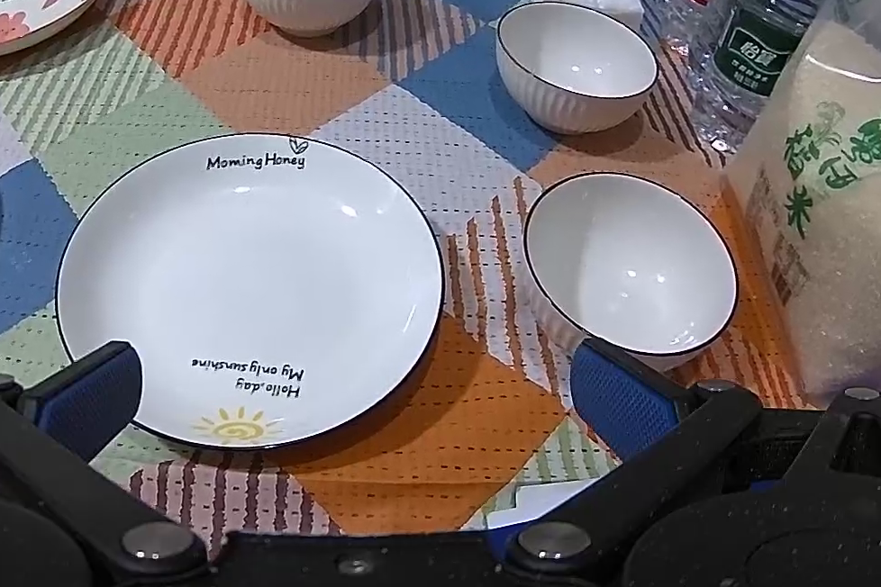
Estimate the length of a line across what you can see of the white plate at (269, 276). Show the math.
Actual span ≈ 20.2 cm
Edge pixels: (58, 291), (441, 291)
Apparent span = 441 - 58 = 383 px
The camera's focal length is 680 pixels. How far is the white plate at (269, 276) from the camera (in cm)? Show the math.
Depth = focal length * actual span / apparent span = 680 * 20.2 / 383 = 35.9 cm
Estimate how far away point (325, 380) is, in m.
0.329
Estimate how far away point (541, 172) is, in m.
0.453
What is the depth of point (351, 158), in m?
0.404
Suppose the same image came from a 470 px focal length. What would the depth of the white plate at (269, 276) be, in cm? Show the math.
Depth = focal length * actual span / apparent span = 470 * 20.2 / 383 = 24.8 cm
